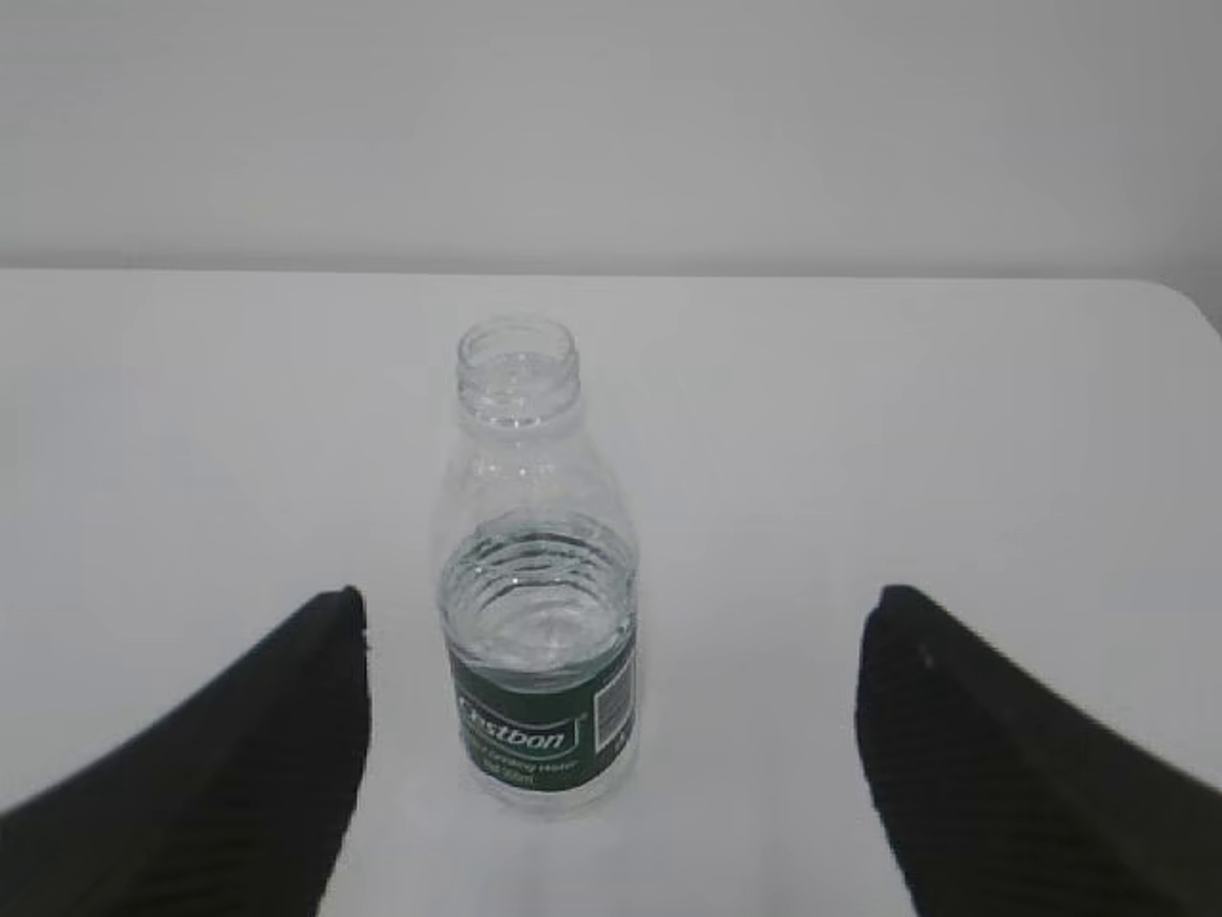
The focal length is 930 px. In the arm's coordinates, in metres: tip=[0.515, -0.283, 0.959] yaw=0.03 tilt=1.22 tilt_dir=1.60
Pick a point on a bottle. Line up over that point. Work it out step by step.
Bottle: at (539, 591)
Where the gripper would land: below the picture
Error right in the picture ≈ -0.014 m
Error up in the picture ≈ 0.077 m
Picture right, in the arm's axes = (cos(yaw), sin(yaw)) = (cos(0.03), sin(0.03)) = (1.000, 0.030)
Picture up, in the arm's axes = (-sin(yaw), cos(yaw)) = (-0.030, 1.000)
Move = error right * picture right + error up * picture up = -0.014 * (1.000, 0.030) + 0.077 * (-0.030, 1.000) = (-0.016, 0.077) m
Target = tip + move = (0.515, -0.283) + (-0.016, 0.077) = (0.499, -0.206) m
Distance to move = sqrt((-0.016)^2 + 0.077^2) = 0.079 m
Already lined up (within 0.02 m)? 0.079 >= 0.02, so no
